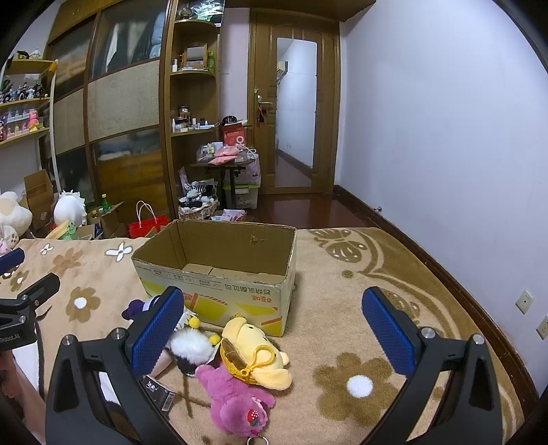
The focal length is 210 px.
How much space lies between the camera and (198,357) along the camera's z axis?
217mm

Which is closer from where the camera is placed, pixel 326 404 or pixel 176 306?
pixel 176 306

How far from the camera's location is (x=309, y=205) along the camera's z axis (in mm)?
1977

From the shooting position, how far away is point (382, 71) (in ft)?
3.71

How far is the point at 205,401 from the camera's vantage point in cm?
19.0

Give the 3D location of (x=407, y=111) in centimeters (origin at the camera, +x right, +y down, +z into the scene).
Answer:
(88.8, -76.8, 104.0)

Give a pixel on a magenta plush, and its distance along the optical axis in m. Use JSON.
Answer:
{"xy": [236, 401], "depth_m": 0.168}

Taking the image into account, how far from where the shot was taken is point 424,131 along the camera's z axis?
937 millimetres

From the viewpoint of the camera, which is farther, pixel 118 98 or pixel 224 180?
pixel 224 180

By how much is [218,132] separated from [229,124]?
19.8 centimetres

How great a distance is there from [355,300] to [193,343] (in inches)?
10.71

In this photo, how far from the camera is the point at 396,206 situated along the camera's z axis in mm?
1341

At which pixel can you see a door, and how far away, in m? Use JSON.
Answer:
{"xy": [296, 113], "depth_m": 1.864}

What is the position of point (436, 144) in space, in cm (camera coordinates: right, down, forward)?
(93.8, -47.3, 87.6)

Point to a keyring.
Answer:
[255, 354]

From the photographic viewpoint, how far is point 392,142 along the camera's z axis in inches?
49.99

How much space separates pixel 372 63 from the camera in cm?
120.5

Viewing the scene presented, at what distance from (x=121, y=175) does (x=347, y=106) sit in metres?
2.12

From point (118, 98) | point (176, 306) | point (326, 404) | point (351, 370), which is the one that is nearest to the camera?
point (176, 306)

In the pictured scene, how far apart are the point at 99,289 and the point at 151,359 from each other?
453 millimetres

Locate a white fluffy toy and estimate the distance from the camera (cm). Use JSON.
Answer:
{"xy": [190, 344], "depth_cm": 22.5}
